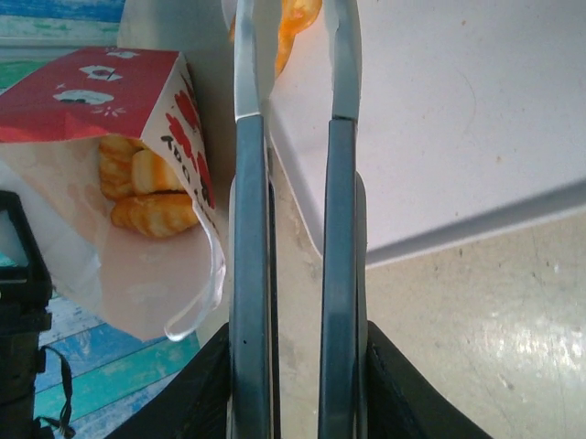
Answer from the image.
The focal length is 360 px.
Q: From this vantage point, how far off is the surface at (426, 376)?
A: It's about 9.5in away.
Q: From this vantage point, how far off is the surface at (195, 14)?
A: It's about 15.5in away.
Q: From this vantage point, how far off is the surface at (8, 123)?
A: It's about 9.1in away.
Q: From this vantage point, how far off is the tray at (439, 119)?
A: It's about 7.2in away.
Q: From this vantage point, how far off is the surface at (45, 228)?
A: It's about 12.1in away.
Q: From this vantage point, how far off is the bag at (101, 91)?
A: It's about 11.2in away.
